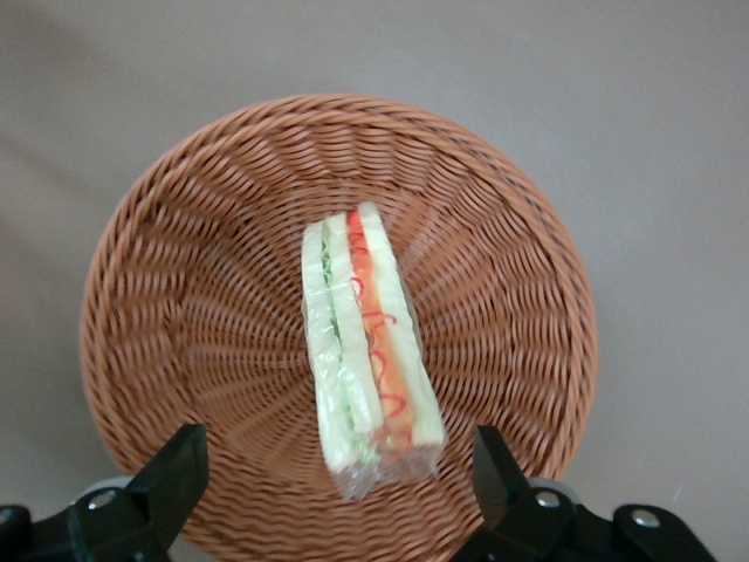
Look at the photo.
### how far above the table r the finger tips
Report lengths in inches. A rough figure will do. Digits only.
6

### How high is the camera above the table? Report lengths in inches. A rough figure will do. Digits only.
12

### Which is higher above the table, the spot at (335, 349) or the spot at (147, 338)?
spot at (335, 349)

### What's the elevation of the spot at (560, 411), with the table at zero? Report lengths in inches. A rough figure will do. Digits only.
2

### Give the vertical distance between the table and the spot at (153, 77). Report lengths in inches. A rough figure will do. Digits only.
0

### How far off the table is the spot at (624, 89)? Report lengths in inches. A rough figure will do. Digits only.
0

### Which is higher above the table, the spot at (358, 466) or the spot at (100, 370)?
spot at (358, 466)

